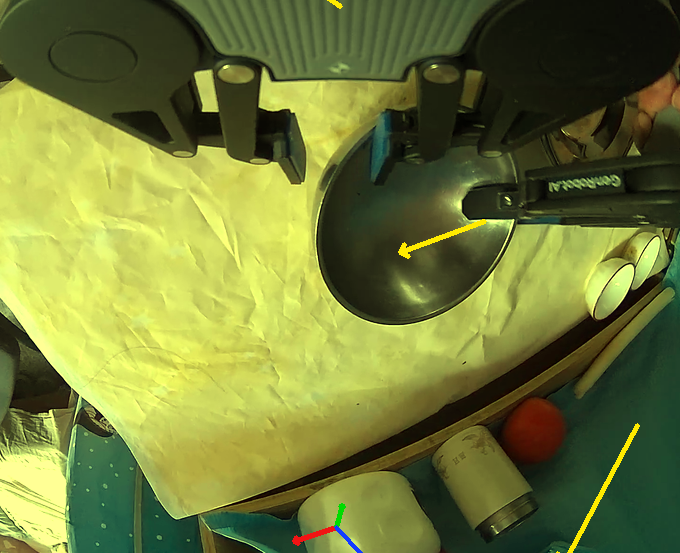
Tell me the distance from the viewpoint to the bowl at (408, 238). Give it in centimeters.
19 centimetres

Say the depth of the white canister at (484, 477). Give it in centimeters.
26 centimetres

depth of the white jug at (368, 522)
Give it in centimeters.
23 centimetres

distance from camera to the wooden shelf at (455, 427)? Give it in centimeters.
31 centimetres

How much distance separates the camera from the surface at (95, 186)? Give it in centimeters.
14 centimetres

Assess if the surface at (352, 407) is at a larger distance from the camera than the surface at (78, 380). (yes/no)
Yes

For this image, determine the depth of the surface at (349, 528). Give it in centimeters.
23 centimetres

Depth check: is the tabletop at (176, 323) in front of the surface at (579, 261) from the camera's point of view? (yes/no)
Yes

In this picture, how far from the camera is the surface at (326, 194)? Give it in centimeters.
14 centimetres

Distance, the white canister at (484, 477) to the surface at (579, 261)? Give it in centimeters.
26 centimetres

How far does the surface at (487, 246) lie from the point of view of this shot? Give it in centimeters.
19 centimetres

